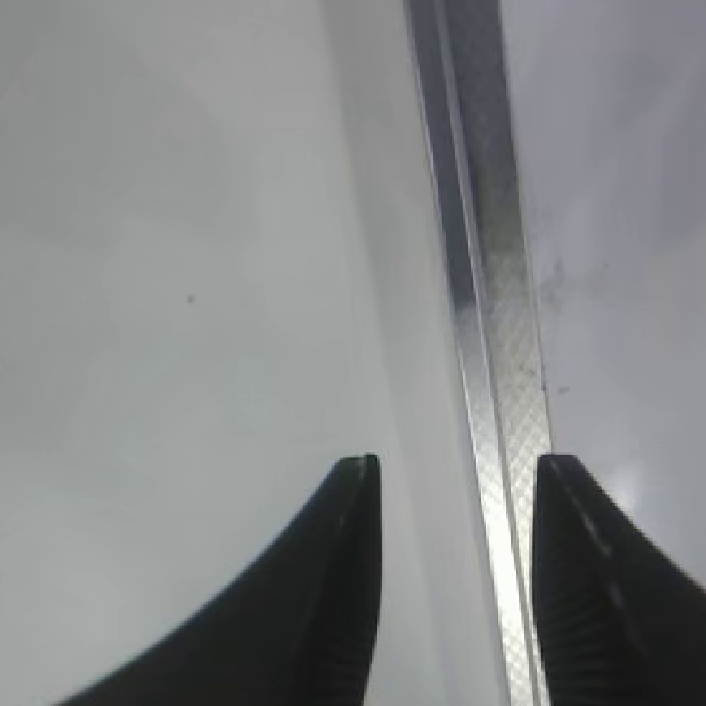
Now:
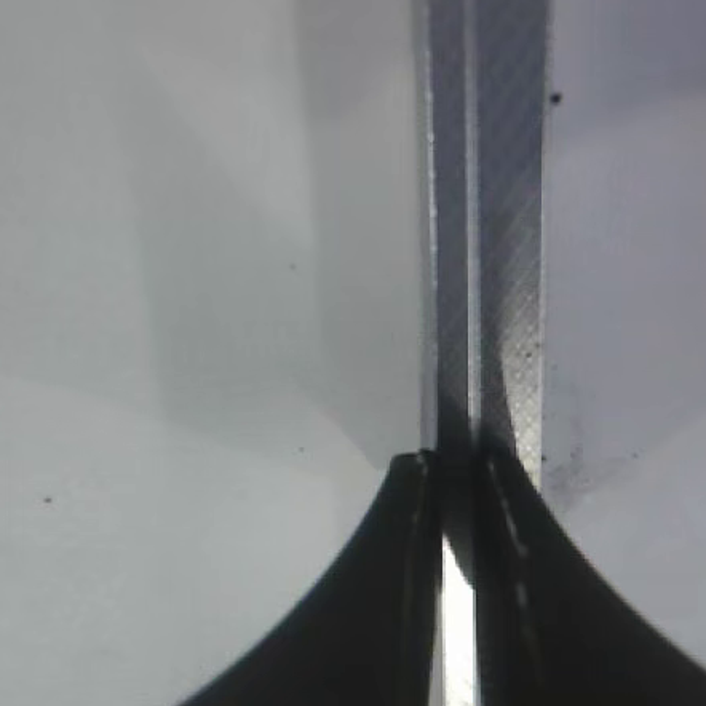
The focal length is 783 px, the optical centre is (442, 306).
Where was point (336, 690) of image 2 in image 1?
on the gripper
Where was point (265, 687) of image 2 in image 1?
on the gripper
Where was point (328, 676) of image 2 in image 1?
on the gripper
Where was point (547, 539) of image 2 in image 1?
on the gripper
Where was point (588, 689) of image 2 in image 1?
on the gripper
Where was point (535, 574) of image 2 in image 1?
on the gripper
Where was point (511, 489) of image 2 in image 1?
on the gripper
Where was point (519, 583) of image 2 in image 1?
on the gripper
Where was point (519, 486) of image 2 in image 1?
on the gripper
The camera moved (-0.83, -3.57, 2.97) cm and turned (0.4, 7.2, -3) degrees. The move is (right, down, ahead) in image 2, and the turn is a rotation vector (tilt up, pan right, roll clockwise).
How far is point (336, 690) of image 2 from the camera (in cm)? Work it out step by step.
Match in image 1: it moves with the camera, so can't triangulate
Estimated depth ≈ 6.3 cm
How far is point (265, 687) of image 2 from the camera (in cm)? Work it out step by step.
Match in image 1: it moves with the camera, so can't triangulate
Estimated depth ≈ 6.3 cm
